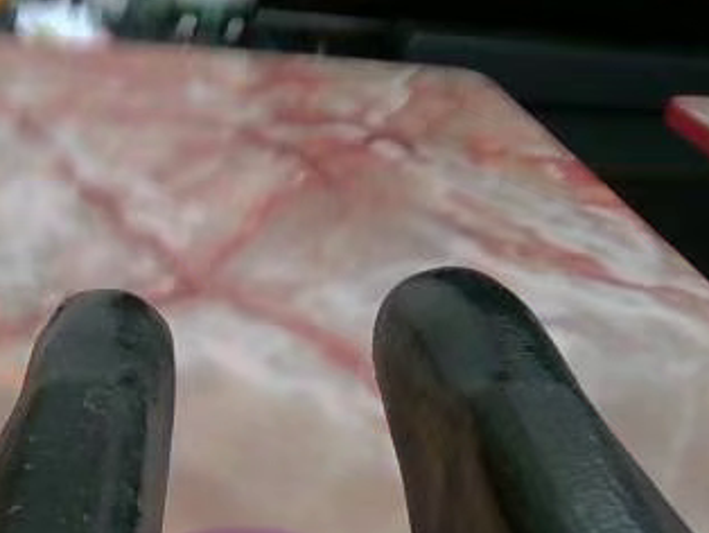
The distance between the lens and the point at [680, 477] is 37.9 cm.
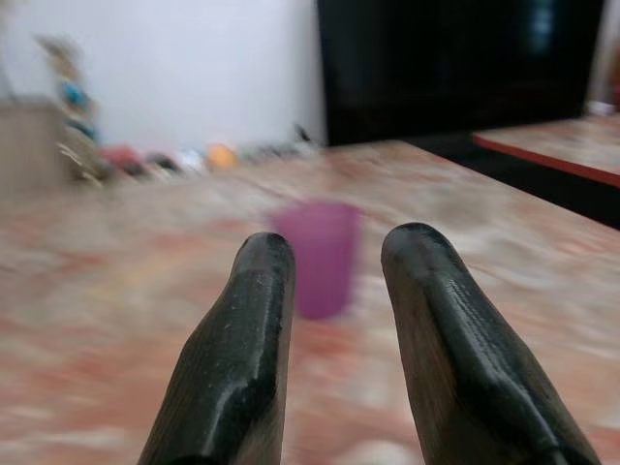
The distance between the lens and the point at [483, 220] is 45.7 cm.
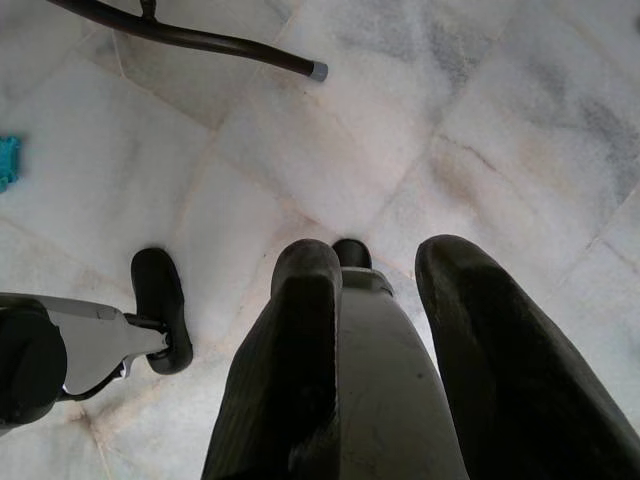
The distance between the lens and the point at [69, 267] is 64.1 cm.
